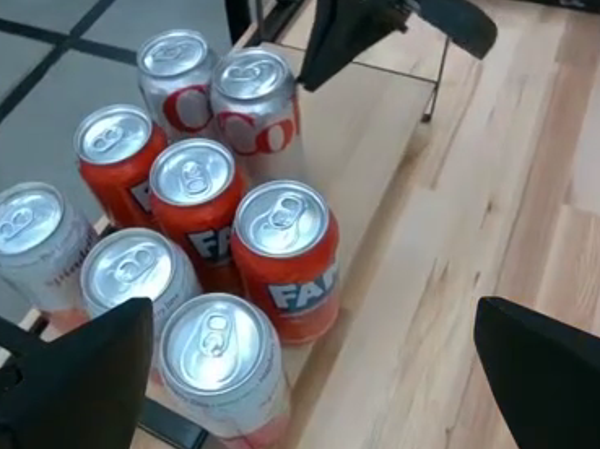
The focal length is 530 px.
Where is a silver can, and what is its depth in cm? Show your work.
Location: (252, 80)
Edges: (217, 120), (297, 111)
Size in pixels = sqrt((297 - 217)^2 + (120 - 111)^2) = 81 px
Real size: about 5.9 cm
Depth = focal length * real size / size in pixels = 530 * 5.9 / 81 = 38.6 cm
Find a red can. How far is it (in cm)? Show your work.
Location: (119, 142)
Edges: (111, 221), (125, 106)
Size in pixels = sqrt((125 - 111)^2 + (221 - 106)^2) = 116 px
Real size: about 8.4 cm
Depth = focal length * real size / size in pixels = 530 * 8.4 / 116 = 38.4 cm
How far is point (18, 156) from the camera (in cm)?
177.2
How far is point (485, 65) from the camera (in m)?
0.594
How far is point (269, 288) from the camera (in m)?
0.311
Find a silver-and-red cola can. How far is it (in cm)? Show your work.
Location: (36, 233)
Edges: (13, 287), (82, 213)
Size in pixels = sqrt((82 - 13)^2 + (287 - 213)^2) = 101 px
Real size: about 6.3 cm
Depth = focal length * real size / size in pixels = 530 * 6.3 / 101 = 33.1 cm
